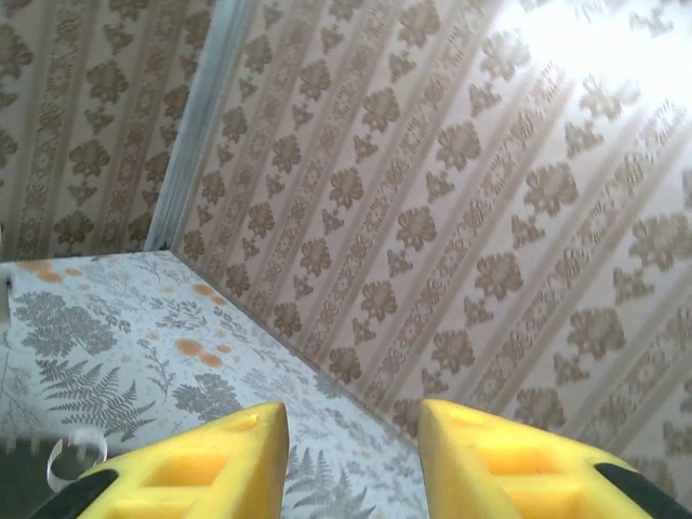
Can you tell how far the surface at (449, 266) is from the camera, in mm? Estimated at 636 millimeters.
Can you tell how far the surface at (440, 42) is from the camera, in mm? Estimated at 613 millimeters.
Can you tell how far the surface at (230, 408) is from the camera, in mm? Estimated at 566 millimeters.
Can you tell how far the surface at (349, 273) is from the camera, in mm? Estimated at 722 millimeters.
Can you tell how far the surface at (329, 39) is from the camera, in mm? Estimated at 703 millimeters.
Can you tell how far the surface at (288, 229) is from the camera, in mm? Estimated at 780 millimeters.
